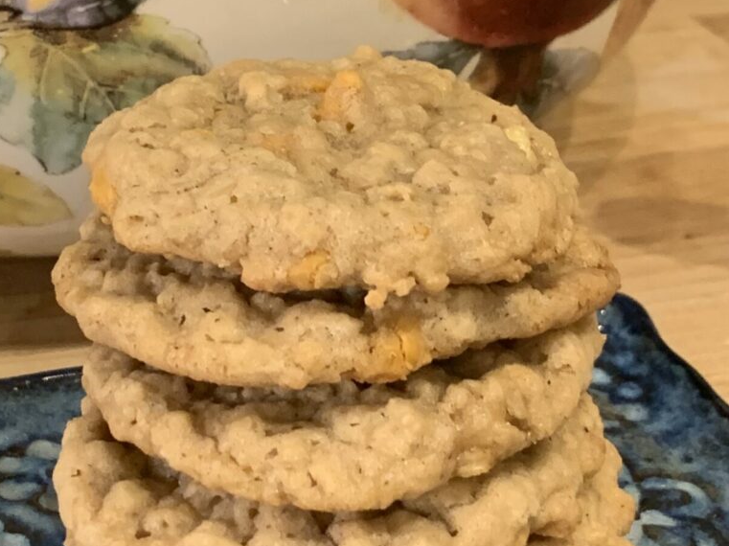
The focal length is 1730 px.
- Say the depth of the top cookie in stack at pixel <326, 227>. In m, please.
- 0.22 m.
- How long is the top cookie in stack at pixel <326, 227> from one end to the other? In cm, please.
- 7 cm.
